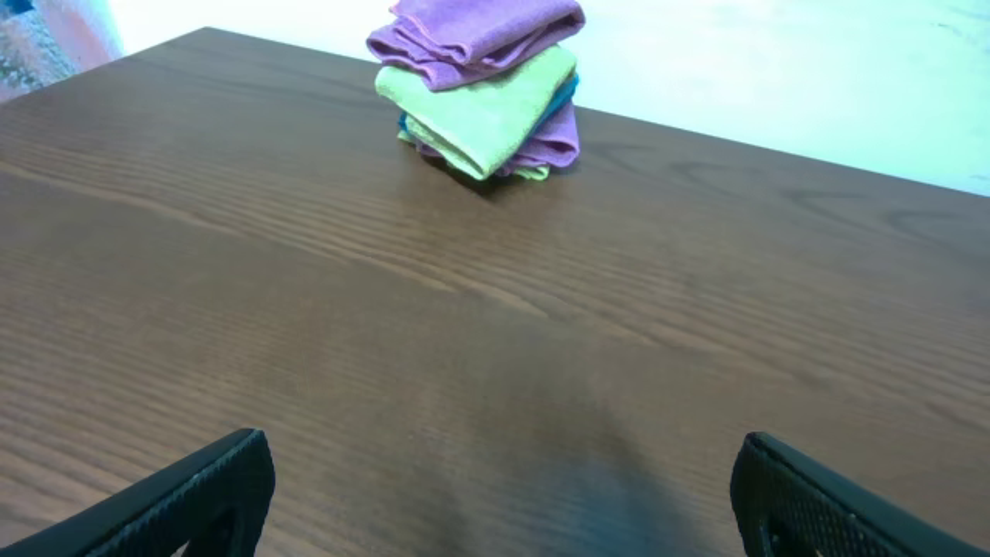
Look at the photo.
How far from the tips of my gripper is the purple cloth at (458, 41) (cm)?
33.7
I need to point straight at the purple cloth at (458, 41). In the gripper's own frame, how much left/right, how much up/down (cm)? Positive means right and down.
-2.9, -6.7
